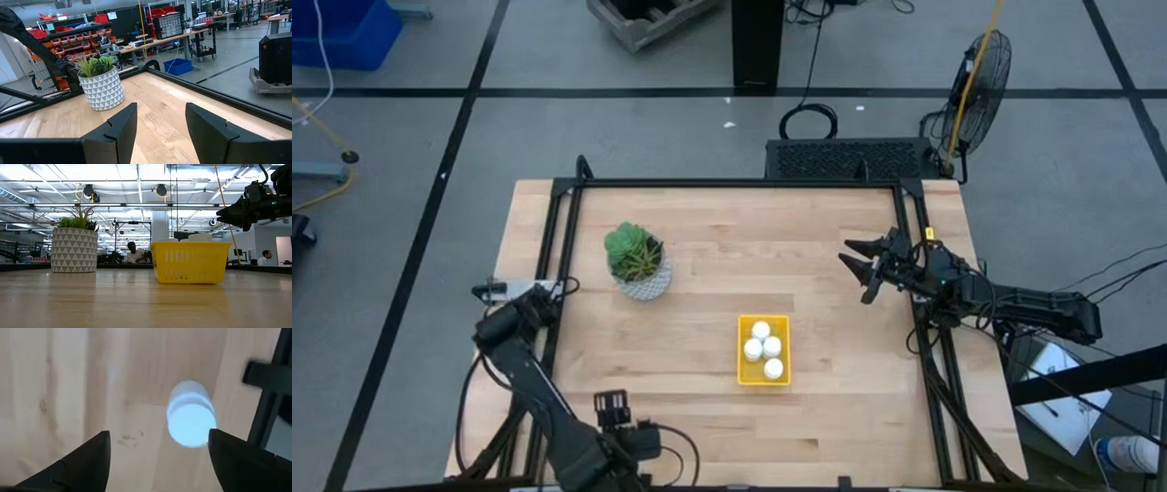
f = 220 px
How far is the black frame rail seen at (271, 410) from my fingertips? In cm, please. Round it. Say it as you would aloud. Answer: Seventeen centimetres
